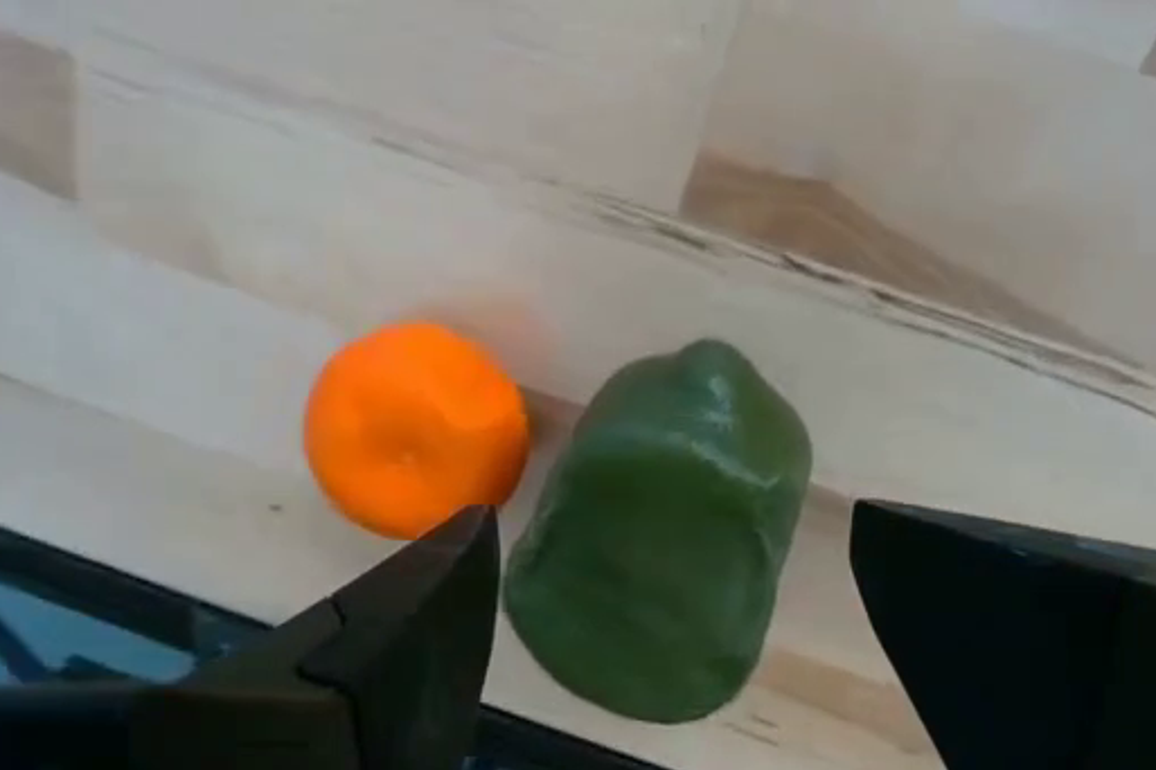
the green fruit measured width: 4.1 centimetres
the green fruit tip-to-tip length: 6.6 centimetres
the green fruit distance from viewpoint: 11.7 centimetres
